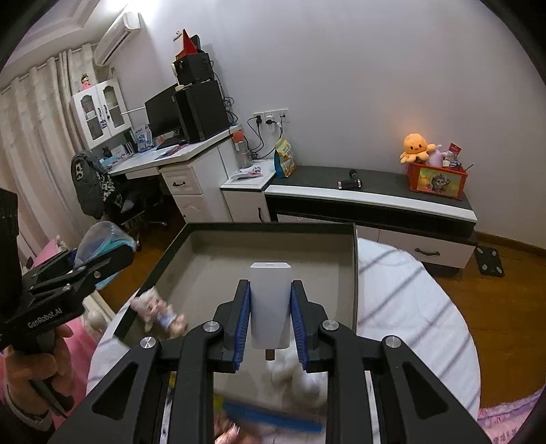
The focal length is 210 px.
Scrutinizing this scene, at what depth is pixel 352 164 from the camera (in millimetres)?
1190

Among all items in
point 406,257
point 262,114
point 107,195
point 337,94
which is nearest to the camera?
point 406,257

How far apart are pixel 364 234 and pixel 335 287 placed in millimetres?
874

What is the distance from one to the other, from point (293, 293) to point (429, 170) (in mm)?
1099

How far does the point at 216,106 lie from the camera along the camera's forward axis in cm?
115.9

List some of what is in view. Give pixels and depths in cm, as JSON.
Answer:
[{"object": "striped white cloth", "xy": [410, 307], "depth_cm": 21.0}, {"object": "low cabinet", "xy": [372, 202], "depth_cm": 89.9}, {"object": "dish", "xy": [102, 241], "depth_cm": 16.7}, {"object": "white charger plug", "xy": [270, 302], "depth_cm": 10.6}, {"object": "blue bar", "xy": [273, 415], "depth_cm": 14.5}, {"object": "pig doll", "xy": [157, 313], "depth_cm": 23.6}]

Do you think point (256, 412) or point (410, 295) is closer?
point (256, 412)

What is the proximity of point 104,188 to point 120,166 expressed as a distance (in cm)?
34.0

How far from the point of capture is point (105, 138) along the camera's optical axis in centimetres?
159.0

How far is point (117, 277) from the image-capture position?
148.8cm

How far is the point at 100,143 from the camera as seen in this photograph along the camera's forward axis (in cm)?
155.9

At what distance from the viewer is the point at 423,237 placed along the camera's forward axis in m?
0.857

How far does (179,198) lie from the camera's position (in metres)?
1.275

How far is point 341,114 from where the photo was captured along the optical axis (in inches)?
40.29

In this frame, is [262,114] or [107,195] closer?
[262,114]

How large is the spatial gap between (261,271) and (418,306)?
0.754ft

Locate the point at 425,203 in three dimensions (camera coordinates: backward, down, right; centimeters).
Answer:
(-81.1, -15.2, 76.0)

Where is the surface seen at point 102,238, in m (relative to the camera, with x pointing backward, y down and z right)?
(-0.169, 0.004, -0.173)
